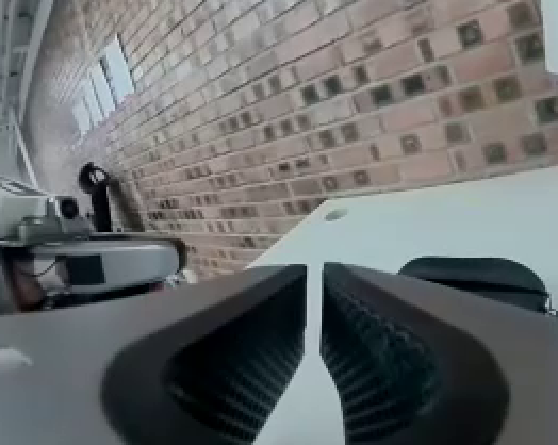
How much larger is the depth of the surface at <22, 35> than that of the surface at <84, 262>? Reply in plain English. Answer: Roughly 2.342m.
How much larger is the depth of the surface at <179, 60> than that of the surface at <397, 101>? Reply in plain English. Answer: Roughly 0.415m.
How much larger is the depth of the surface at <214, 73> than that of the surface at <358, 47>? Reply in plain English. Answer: Roughly 0.337m.
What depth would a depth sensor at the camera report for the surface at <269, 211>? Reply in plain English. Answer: Maybe 1.081m.
